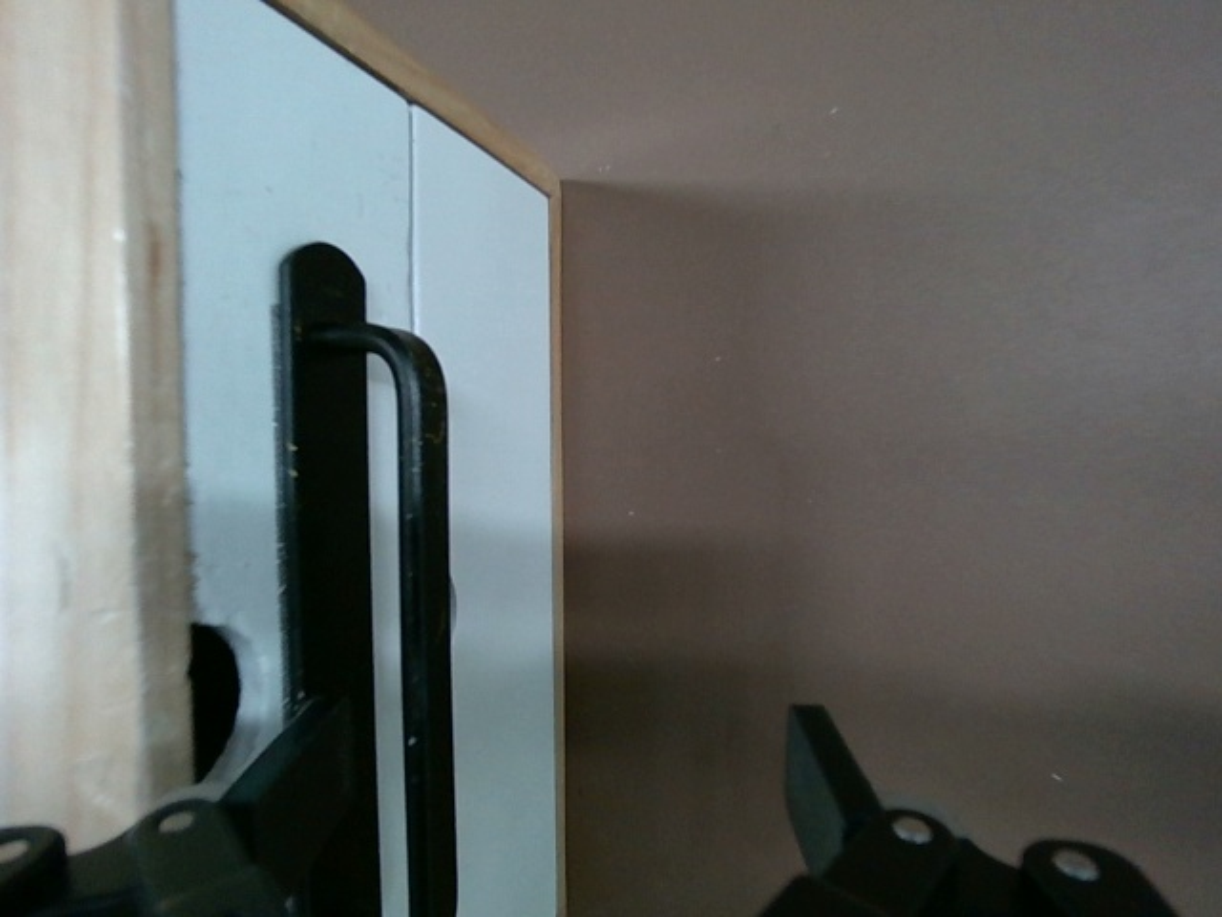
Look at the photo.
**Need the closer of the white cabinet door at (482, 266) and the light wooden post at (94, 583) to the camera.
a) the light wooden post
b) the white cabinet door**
a) the light wooden post

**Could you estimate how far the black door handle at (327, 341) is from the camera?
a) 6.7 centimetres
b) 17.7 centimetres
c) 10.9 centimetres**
b) 17.7 centimetres

